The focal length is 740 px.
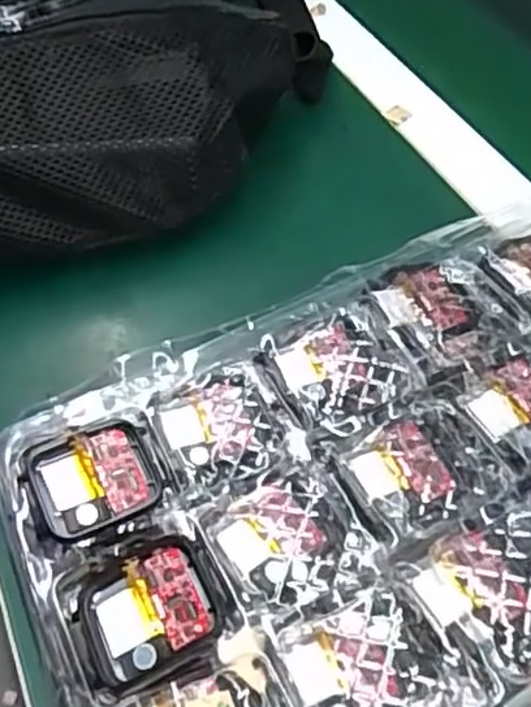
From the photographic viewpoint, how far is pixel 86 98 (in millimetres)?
352

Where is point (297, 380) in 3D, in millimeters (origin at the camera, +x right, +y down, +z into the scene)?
(12, 10, 308)

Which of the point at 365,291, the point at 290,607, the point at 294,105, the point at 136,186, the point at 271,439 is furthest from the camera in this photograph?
the point at 294,105

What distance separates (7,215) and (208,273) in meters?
0.113

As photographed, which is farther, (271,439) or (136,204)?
(136,204)

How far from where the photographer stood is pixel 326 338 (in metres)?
0.314

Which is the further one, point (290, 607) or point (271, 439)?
point (271, 439)

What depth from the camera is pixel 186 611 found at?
24.3 cm

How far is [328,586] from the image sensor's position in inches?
10.14

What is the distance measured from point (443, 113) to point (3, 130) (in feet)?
0.922

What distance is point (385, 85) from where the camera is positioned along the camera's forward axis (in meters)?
0.485

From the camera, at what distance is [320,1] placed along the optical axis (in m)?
0.537

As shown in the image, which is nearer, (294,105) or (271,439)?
(271,439)

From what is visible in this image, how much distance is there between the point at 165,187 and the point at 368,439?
0.563 ft

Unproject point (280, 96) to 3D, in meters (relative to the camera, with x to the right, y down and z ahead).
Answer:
(0.009, -0.150, 0.425)

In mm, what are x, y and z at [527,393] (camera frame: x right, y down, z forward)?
(103, 15, 310)

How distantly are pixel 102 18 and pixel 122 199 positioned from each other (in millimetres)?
92

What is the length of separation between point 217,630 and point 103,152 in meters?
0.230

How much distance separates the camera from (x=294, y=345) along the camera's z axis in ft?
1.033

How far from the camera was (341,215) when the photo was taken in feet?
1.362

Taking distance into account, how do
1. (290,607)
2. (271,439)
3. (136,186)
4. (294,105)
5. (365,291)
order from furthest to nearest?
(294,105)
(136,186)
(365,291)
(271,439)
(290,607)

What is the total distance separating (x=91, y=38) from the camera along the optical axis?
1.158ft

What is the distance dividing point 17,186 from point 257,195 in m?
0.128
